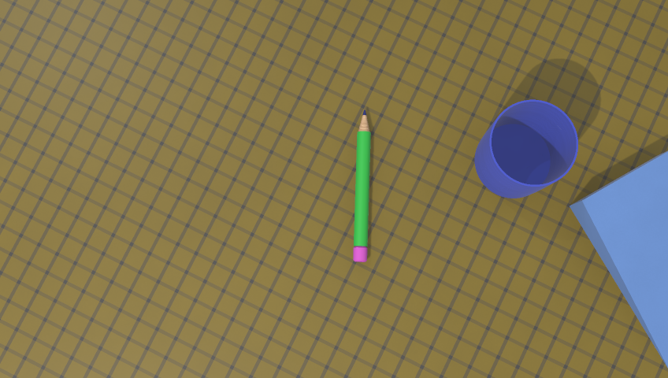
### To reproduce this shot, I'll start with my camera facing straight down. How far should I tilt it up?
8°

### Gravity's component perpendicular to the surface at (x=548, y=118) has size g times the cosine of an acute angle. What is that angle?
90°

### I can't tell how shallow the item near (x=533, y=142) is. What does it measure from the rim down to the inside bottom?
5.6 cm

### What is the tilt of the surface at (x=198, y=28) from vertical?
90°

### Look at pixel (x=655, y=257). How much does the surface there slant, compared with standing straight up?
76°

